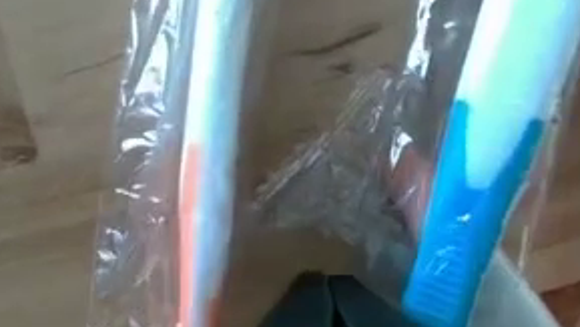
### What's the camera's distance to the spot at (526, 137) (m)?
0.096 m

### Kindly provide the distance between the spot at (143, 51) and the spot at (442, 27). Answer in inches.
1.8 in

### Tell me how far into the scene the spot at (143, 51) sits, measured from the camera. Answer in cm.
9.6 cm

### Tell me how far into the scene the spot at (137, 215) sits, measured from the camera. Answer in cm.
9.9 cm

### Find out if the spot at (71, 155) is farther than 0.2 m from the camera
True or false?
false

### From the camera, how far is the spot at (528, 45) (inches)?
3.8 in

